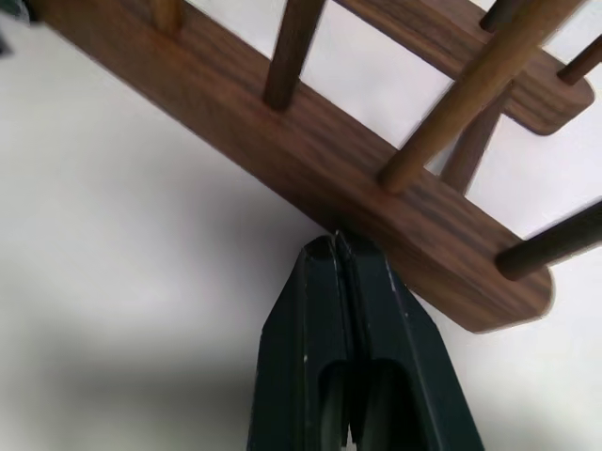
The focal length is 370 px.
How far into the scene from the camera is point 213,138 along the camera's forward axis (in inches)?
4.22

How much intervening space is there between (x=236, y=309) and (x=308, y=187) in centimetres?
3.6

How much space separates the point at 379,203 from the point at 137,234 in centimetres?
6.2

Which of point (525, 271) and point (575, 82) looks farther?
point (575, 82)

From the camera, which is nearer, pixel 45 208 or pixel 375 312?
pixel 375 312

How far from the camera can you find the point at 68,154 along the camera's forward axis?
3.94 inches

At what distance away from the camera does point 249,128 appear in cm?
9.4

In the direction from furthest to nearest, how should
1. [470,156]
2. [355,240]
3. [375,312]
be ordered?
1. [470,156]
2. [355,240]
3. [375,312]

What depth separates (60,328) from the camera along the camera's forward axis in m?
0.08

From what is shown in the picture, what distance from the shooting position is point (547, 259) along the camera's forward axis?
0.08 m

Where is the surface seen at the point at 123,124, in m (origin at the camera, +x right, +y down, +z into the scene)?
(-0.050, -0.029, 0.107)

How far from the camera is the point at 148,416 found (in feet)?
0.26

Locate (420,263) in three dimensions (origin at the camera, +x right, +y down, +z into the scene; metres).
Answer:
(0.032, 0.010, 0.094)

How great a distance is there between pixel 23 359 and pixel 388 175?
91mm

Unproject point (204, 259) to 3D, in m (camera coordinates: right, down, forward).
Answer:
(-0.024, 0.009, 0.097)

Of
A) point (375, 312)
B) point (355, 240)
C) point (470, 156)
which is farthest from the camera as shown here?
point (470, 156)

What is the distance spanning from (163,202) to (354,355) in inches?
2.62

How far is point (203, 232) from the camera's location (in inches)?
3.93

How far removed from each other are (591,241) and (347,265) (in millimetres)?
46

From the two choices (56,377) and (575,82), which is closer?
(56,377)

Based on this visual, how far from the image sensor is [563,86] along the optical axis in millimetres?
157

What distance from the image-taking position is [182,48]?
0.10 metres

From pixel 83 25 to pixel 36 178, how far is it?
0.05 m
